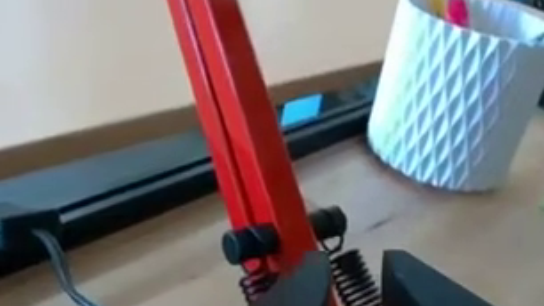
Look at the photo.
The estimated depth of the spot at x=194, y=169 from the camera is 0.375 metres.
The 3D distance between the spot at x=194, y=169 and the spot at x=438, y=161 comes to 0.176 metres.
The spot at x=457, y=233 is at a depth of 0.377 metres.
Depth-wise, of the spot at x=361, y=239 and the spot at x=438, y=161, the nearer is the spot at x=361, y=239.
